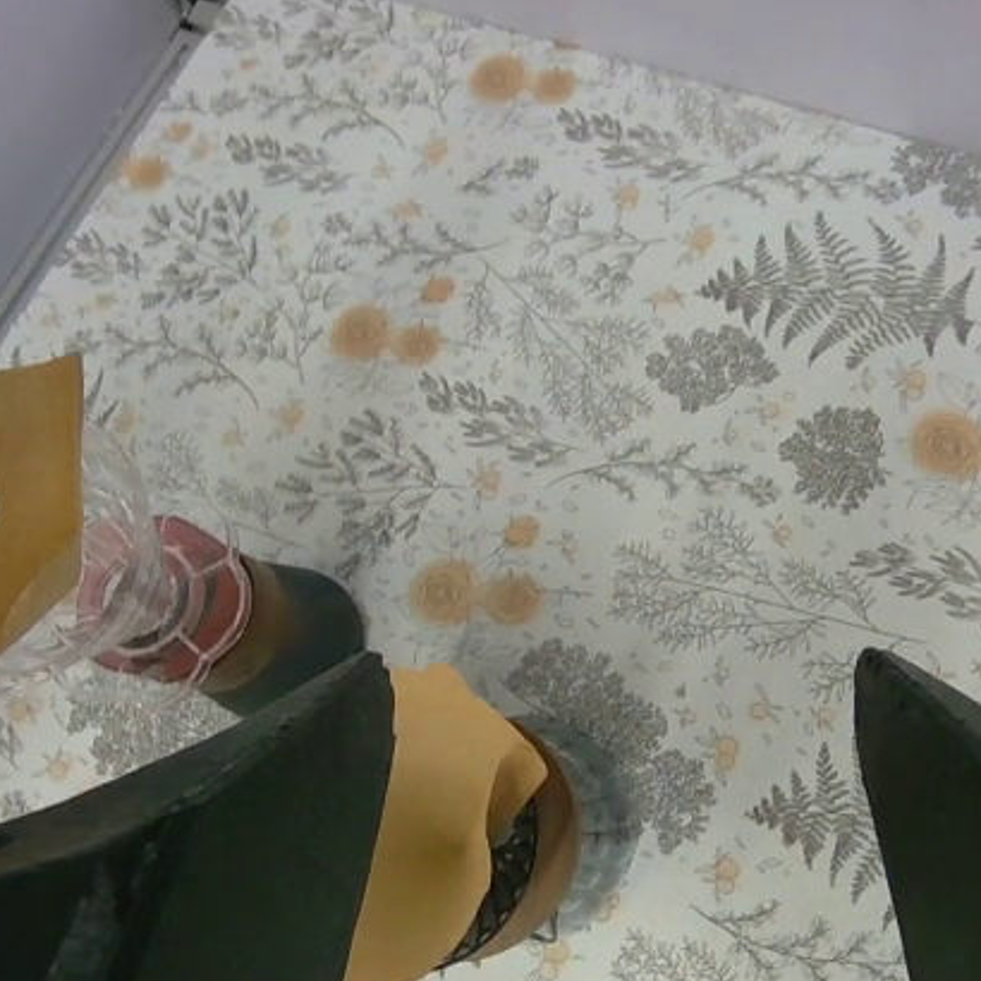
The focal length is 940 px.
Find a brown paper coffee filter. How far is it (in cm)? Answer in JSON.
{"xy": [462, 764], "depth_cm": 30.5}
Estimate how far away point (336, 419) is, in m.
0.57
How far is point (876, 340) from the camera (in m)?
0.53
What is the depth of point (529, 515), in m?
0.53
